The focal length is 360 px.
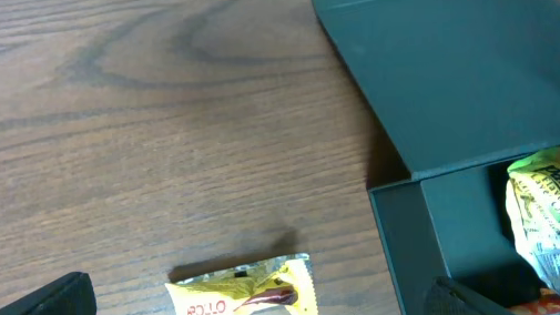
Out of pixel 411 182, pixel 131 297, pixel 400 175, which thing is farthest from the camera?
pixel 400 175

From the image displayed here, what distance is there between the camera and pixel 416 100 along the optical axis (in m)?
0.26

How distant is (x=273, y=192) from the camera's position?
11.79 inches

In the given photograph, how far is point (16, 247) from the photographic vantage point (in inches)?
10.54

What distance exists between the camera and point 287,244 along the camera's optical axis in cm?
29.4

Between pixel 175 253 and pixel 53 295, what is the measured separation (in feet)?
0.71

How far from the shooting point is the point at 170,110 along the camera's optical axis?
0.986 feet

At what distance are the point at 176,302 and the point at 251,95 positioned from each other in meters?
0.18

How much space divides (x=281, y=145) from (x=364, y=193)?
8.1 centimetres

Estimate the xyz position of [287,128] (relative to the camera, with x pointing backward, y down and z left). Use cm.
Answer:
(-31.0, -2.5, -0.6)

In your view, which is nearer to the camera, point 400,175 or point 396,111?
point 396,111

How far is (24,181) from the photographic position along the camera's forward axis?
27.7 centimetres

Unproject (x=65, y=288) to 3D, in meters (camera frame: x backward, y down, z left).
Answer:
(-0.079, 0.030, 0.049)

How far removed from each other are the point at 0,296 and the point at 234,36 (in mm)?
284

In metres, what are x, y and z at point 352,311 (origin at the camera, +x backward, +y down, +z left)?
(-0.291, 0.124, -0.058)

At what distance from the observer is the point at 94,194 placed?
282mm

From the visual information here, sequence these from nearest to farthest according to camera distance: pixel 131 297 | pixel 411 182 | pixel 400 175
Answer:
pixel 411 182
pixel 131 297
pixel 400 175

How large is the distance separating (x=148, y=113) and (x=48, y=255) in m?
0.14

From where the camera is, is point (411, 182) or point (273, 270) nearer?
point (411, 182)

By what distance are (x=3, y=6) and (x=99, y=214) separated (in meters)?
0.20

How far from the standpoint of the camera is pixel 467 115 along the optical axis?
0.834 feet

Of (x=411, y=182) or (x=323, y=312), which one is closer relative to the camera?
(x=411, y=182)

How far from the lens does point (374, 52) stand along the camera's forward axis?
294 millimetres
